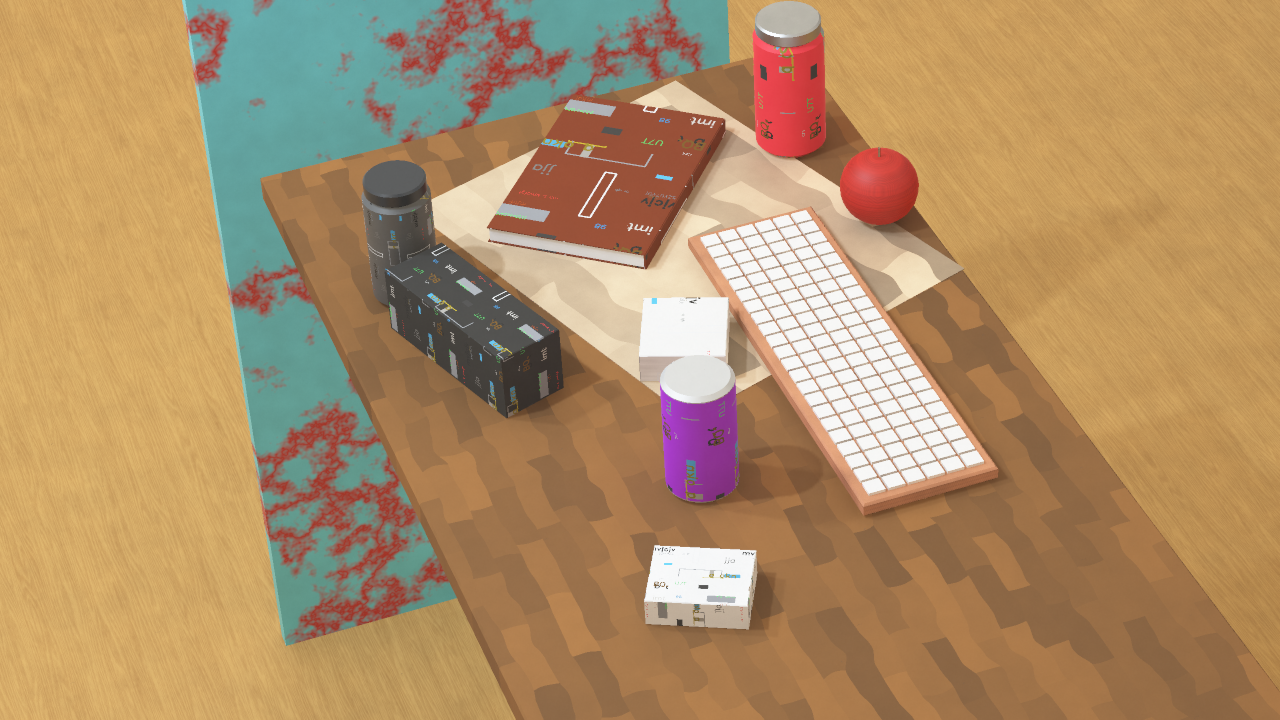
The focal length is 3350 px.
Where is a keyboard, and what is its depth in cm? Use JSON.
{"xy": [842, 361], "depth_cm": 309.9}
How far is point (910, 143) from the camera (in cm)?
487.8
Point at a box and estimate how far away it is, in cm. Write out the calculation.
Position in the image: (682, 332)
Endpoints: (640, 339), (728, 339)
Span in the image = 728 - 640 = 88 px
True span ≈ 8.2 cm
Depth = focal length · true span / span in the image = 3350 · 8.2 / 88 = 312.2 cm
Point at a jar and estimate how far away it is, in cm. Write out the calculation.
Position in the image: (395, 217)
Endpoints: (366, 235), (434, 227)
Span in the image = √((434 - 366)² + (235 - 227)²) = 68 px
True span ≈ 6.5 cm
Depth = focal length · true span / span in the image = 3350 · 6.5 / 68 = 320.2 cm
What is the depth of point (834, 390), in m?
3.07
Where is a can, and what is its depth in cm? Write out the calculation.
Position in the image: (699, 428)
Endpoints: (696, 355), (702, 502)
Span in the image = √((702 - 696)² + (502 - 355)²) = 147 px
True span ≈ 13.3 cm
Depth = focal length · true span / span in the image = 3350 · 13.3 / 147 = 303.1 cm
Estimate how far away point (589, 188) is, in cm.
333.4
